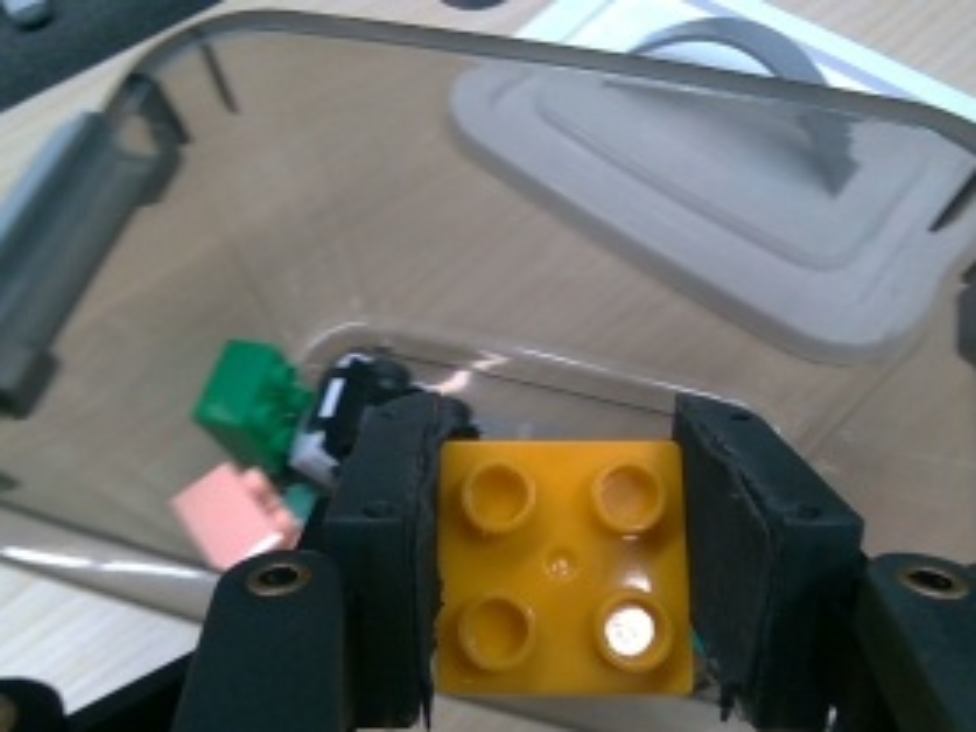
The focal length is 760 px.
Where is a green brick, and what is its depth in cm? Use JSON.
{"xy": [250, 401], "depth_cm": 24.9}
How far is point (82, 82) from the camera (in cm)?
40.4
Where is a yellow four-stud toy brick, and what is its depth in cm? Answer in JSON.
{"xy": [561, 569], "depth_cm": 10.1}
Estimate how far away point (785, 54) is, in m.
0.325
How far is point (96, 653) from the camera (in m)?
0.264
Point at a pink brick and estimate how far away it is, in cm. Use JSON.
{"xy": [229, 516], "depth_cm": 21.0}
